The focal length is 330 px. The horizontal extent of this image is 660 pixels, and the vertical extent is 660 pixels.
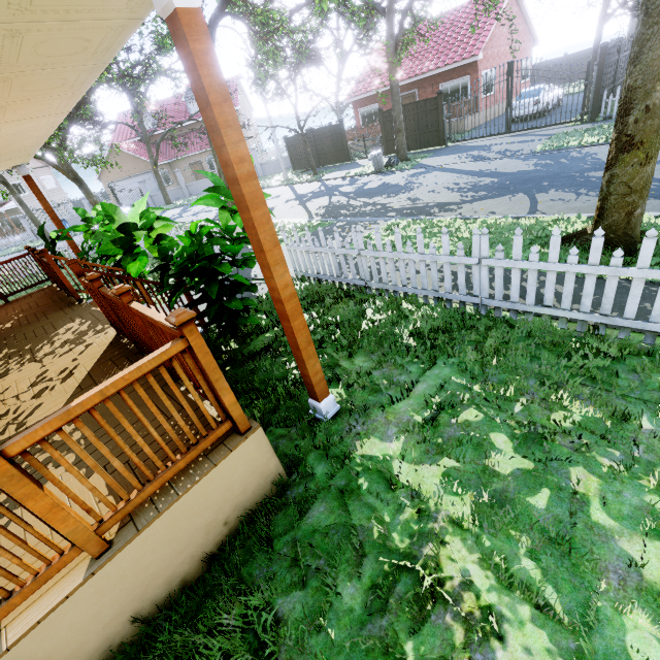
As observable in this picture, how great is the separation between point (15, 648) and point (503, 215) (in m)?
9.70

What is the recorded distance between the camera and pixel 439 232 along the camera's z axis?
7.81m

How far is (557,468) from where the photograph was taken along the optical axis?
2.56m

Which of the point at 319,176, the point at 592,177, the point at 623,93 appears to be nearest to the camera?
the point at 623,93

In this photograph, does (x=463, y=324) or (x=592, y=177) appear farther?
(x=592, y=177)

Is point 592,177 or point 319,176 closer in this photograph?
point 592,177

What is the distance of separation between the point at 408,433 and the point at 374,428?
33cm

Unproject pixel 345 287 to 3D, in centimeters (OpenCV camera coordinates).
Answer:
(31, -84, 646)

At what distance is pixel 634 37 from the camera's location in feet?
13.2

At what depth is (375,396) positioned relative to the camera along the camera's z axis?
12.1 feet

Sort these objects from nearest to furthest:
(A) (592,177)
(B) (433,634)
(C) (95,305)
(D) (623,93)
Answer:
(B) (433,634) < (D) (623,93) < (C) (95,305) < (A) (592,177)

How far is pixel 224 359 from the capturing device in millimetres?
5105

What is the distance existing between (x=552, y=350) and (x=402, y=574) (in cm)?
287

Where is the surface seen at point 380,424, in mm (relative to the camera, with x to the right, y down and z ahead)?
(504, 952, 3328)

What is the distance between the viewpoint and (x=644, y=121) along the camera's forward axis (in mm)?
4297

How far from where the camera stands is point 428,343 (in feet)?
13.6

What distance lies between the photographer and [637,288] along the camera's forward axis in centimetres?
329

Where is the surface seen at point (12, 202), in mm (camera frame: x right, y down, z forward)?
(-33723, -13544, 35094)

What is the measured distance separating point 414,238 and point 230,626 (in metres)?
7.53

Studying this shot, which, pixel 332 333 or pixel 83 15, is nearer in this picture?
pixel 83 15

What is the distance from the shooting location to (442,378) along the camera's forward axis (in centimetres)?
368

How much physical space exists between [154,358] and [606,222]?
648cm

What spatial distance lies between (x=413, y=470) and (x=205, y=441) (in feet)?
5.63
